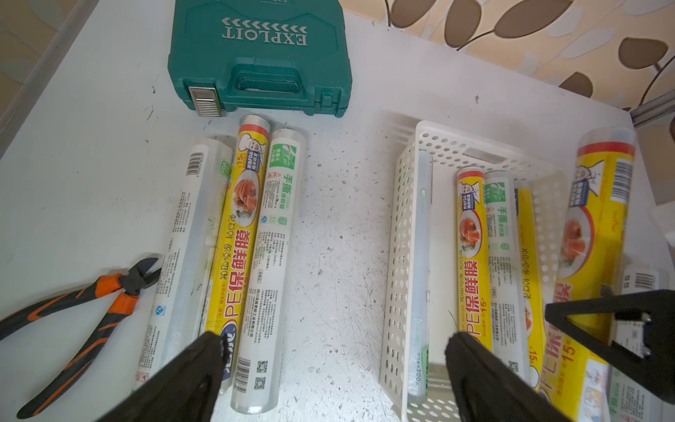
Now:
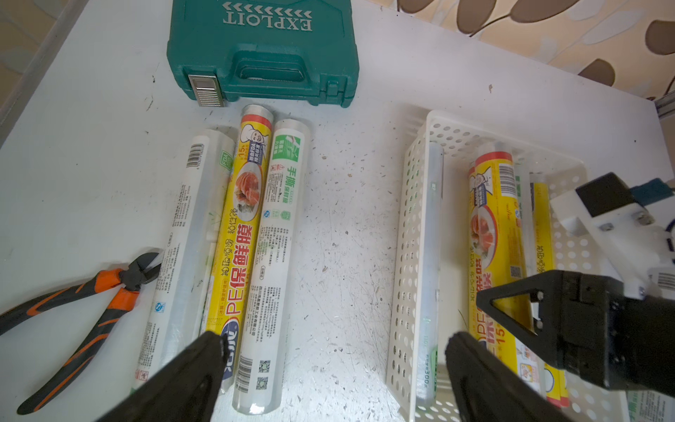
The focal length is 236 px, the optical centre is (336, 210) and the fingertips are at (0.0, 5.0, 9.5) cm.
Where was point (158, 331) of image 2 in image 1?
[158, 334]
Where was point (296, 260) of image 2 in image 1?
[292, 264]
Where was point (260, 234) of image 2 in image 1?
[258, 239]
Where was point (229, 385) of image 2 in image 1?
[228, 386]
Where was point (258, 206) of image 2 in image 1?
[255, 212]
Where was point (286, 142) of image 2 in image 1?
[282, 151]
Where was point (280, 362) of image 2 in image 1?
[277, 362]
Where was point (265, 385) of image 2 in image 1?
[263, 385]
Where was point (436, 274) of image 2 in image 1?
[426, 276]
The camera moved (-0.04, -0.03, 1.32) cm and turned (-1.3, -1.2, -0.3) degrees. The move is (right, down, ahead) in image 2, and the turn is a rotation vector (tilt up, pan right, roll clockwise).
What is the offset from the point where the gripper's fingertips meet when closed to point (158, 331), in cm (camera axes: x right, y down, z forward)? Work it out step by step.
Match in image 1: (158, 334)
Lens distortion: small
Without the rotation = (158, 334) rotated by (1.3, 1.2, 0.3) degrees = (167, 325)
Disparity in x = 167 - 158 = 9 px, too small to triangulate
Depth by eye ≈ 21.9 cm
Right of the camera ≈ -16.6 cm
Down from the camera ≈ 10.6 cm
From the fingertips = (right, down, depth) - fingertips = (-16.6, 10.6, 21.9) - (0.0, 5.0, 9.5) = (-16.6, 5.6, 12.4) cm
Between the fingers? no
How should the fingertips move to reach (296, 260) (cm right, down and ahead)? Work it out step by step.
Match in image 1: (292, 264)
Lens distortion: small
Without the rotation = (292, 264) rotated by (1.3, 1.2, 0.3) degrees = (297, 258)
Disparity in y = 258 - 260 = -2 px, too small to triangulate
Depth by eye ≈ 30.6 cm
Right of the camera ≈ -5.2 cm
Down from the camera ≈ 6.1 cm
From the fingertips = (right, down, depth) - fingertips = (-5.2, 6.1, 30.6) - (0.0, 5.0, 9.5) = (-5.2, 1.1, 21.1) cm
Between the fingers? no
